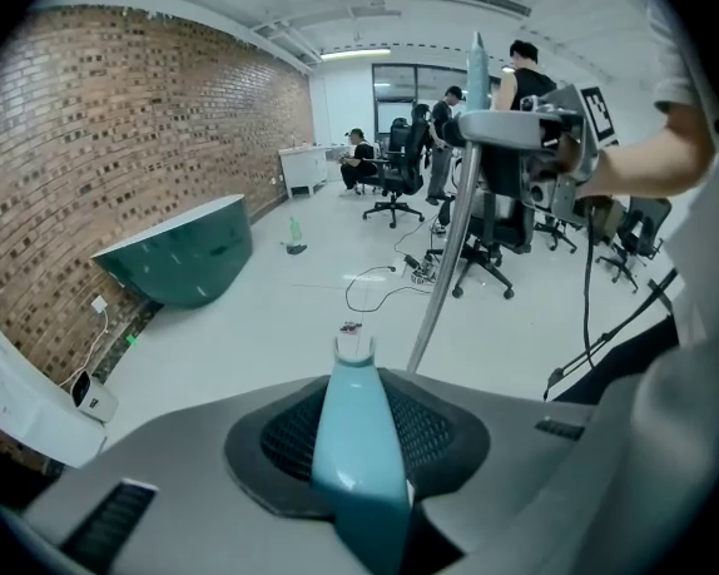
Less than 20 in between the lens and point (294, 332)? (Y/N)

N

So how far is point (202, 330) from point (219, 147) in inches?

71.0 in

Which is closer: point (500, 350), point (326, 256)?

point (500, 350)

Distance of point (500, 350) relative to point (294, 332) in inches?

41.8 in

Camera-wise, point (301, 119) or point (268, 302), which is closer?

point (268, 302)

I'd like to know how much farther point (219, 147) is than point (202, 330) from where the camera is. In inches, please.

16.4 in

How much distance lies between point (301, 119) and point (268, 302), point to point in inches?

147.2 in

